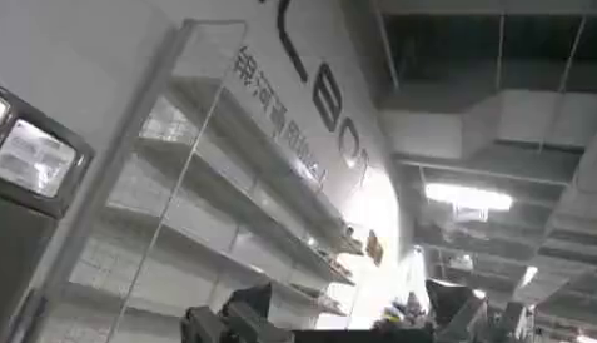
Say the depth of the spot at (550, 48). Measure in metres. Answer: roughly 4.320 m
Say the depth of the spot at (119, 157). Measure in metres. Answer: roughly 1.877 m
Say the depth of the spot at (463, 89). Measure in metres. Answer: roughly 4.926 m
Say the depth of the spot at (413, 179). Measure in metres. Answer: roughly 7.385 m
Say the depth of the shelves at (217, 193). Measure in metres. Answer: roughly 2.320 m
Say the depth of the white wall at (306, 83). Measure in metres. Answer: roughly 3.456 m
